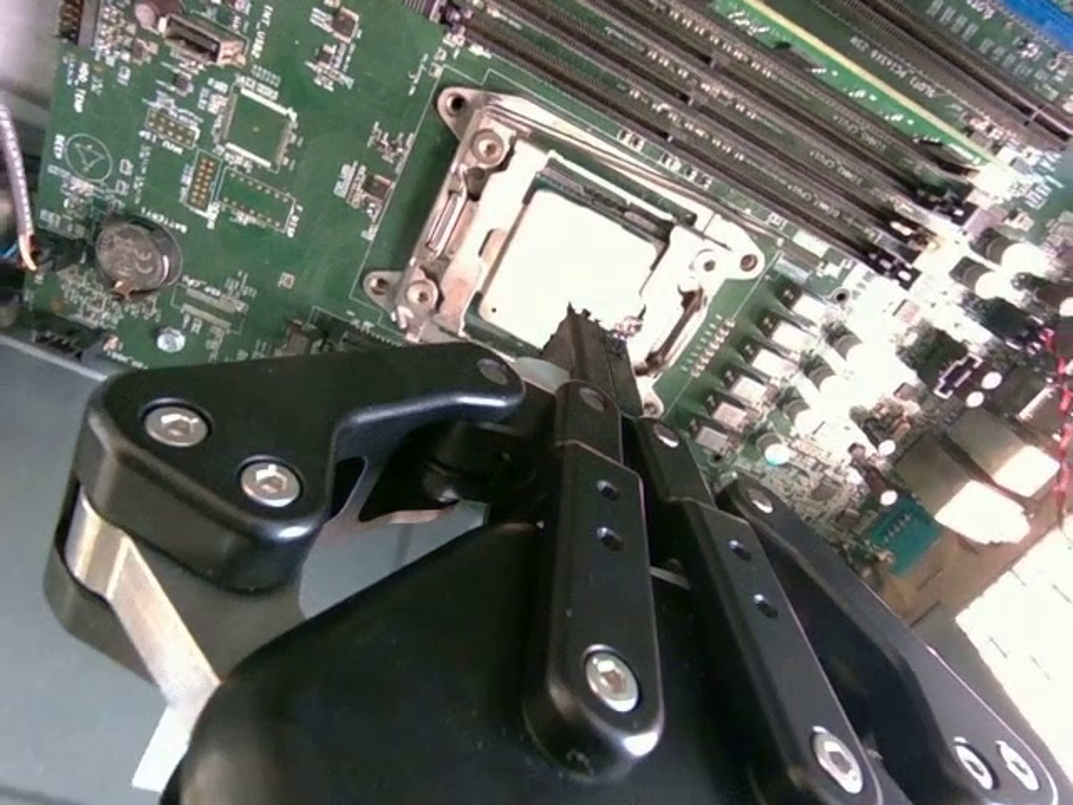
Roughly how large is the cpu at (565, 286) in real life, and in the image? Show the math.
Actual span ≈ 4.2 cm
Endpoints: (534, 345), (604, 217)
Apparent span = √((604 − 534)² + (345 − 217)²) = 146 px
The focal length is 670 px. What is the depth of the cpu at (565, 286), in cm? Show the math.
Distance from the camera = focal length × actual span / apparent span = 670 × 4.2 / 146 = 19.3 cm
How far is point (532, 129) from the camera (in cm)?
17.4
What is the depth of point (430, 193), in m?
0.186
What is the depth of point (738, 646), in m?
0.076
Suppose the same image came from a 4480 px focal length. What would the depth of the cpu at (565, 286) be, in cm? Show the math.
Distance from the camera = focal length × actual span / apparent span = 4480 × 4.2 / 146 = 128.9 cm
